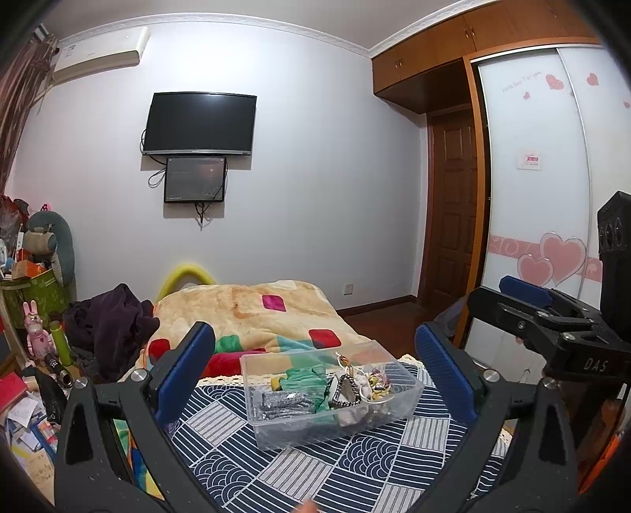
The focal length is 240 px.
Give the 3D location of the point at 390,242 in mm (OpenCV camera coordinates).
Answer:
(691, -118, 2195)

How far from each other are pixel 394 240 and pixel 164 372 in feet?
7.52

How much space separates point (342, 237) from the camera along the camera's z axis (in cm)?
193.4

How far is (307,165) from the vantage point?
66.12 inches

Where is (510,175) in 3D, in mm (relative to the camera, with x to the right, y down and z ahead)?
(1062, -437, 955)

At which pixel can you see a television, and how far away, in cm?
(199, 124), 122.4 cm

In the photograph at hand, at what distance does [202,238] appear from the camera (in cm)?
144.7

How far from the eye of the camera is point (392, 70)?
155.3 centimetres

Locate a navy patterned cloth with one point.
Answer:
[316, 474]

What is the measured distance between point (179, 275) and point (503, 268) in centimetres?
194.3

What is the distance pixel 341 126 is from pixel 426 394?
6.191 feet

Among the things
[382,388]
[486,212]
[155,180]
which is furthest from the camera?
[155,180]

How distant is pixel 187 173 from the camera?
4.131ft

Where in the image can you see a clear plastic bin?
[331,398]

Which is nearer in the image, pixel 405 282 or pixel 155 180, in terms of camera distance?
pixel 155 180

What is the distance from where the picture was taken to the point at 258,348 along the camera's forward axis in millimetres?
636

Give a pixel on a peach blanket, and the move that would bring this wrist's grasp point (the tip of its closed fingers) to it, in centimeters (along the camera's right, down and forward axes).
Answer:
(252,315), offset (-20.9, 16.5, 63.6)

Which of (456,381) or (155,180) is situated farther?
(155,180)

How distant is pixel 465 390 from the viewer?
6.8 cm

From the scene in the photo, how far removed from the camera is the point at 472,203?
174.2cm

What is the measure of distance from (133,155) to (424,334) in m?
1.71
